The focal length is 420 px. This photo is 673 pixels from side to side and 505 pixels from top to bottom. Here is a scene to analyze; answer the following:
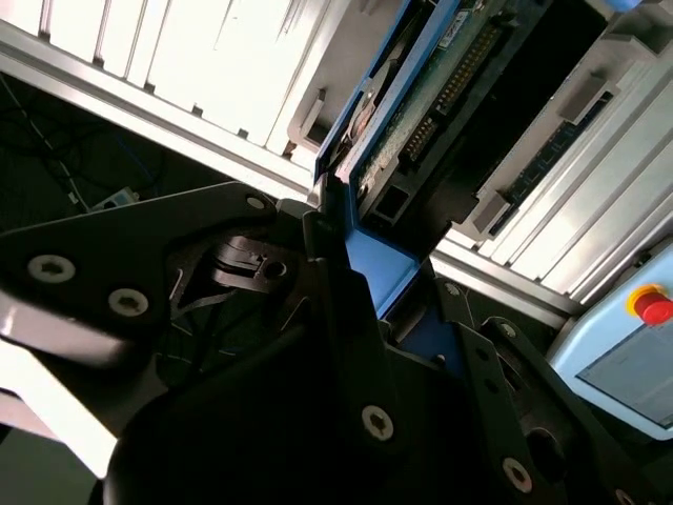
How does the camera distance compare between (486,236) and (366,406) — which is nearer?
(366,406)

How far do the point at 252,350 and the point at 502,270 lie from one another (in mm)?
385

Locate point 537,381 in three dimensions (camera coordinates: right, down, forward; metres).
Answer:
(0.051, 0.033, 0.104)

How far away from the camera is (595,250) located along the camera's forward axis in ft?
1.33

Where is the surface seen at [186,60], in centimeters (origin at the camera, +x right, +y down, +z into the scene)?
(-11.4, -14.6, 31.8)

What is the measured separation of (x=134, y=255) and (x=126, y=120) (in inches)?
12.29

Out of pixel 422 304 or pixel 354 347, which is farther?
pixel 422 304

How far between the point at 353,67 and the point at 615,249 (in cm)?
30.9

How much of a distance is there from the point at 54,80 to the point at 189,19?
11.9 centimetres

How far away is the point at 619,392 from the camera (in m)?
0.46

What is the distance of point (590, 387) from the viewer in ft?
1.48

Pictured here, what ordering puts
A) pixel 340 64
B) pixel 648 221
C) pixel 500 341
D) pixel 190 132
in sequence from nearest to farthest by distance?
pixel 500 341, pixel 340 64, pixel 190 132, pixel 648 221

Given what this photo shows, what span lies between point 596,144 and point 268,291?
0.36 metres

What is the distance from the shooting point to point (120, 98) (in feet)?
1.09

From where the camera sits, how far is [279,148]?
1.159 feet

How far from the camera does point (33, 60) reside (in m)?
0.32

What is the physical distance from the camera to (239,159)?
36.0 cm

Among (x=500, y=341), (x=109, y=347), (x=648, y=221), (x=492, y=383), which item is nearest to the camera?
(x=109, y=347)

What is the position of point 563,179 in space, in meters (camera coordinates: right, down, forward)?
(0.203, -0.063, 0.369)

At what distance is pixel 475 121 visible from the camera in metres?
0.11

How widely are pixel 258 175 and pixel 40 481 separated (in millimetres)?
1447

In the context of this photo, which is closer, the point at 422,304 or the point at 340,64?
the point at 422,304

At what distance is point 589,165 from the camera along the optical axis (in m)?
0.36
